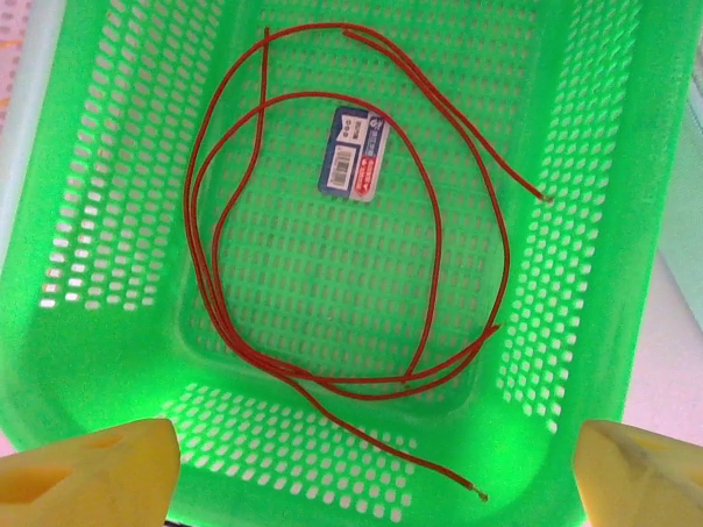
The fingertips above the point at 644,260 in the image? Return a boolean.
False.

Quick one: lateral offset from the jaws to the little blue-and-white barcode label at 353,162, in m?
0.014 meters left, roughly.

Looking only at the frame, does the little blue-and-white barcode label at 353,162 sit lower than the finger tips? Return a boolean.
False.

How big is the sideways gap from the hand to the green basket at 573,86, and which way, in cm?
10.1 centimeters right, approximately.

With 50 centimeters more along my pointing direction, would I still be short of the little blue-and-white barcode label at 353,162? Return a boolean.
false

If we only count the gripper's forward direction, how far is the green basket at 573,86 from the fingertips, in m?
Roughly 0.185 meters.

